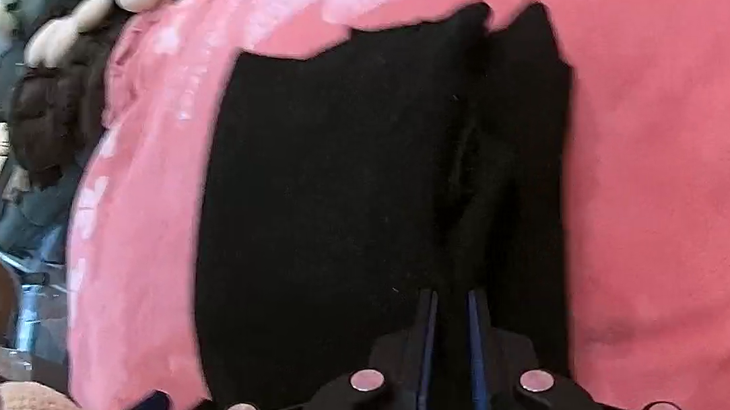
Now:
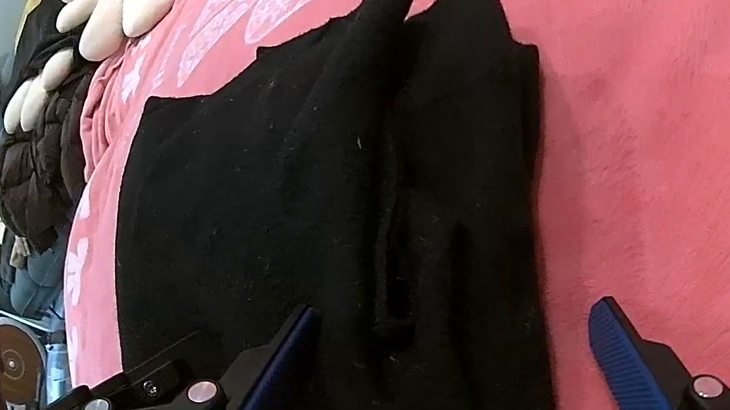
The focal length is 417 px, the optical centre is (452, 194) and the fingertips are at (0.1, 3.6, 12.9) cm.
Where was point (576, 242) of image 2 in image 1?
[585, 212]
